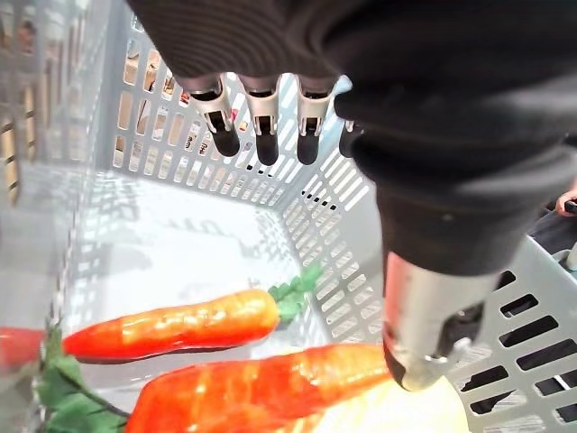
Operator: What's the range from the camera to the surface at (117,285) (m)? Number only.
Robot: 0.226
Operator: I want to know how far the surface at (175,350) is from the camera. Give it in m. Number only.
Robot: 0.200
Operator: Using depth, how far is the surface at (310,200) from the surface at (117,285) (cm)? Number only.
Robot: 21.5
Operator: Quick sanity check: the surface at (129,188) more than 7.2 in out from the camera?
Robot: yep
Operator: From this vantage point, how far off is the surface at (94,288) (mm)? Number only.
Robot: 215
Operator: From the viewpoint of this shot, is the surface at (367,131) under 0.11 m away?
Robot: yep
